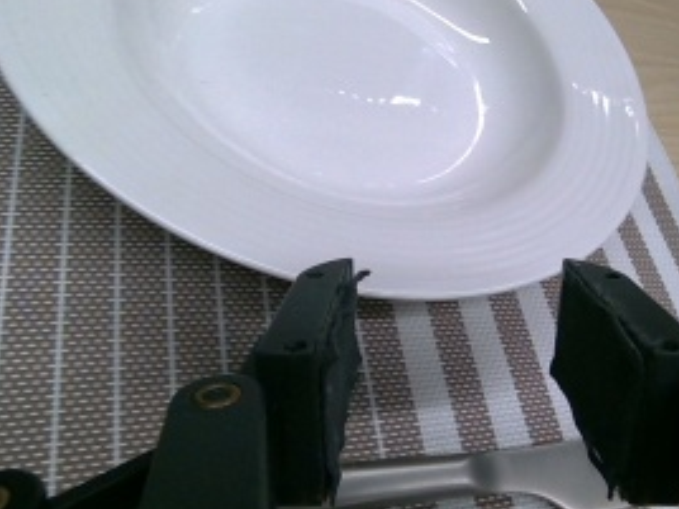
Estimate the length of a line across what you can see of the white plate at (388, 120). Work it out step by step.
Actual span ≈ 17.9 cm
Edge pixels: (51, 136), (644, 136)
Span in the image = 644 - 51 = 593 px
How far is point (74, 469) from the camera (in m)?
0.12
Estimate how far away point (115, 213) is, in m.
0.15
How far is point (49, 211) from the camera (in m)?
0.15
